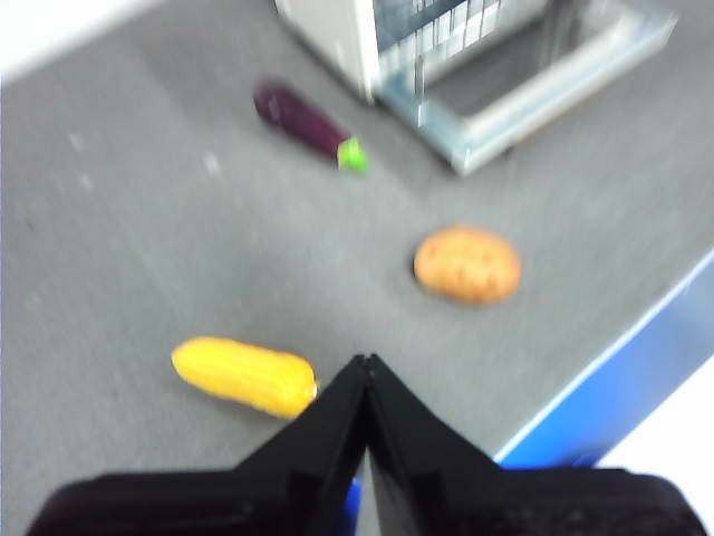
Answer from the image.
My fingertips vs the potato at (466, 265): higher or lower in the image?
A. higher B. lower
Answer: B
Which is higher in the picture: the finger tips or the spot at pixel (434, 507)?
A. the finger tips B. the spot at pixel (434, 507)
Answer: A
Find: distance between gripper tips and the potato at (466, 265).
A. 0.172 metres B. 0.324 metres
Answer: B
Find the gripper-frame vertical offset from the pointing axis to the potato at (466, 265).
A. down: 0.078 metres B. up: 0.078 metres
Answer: A
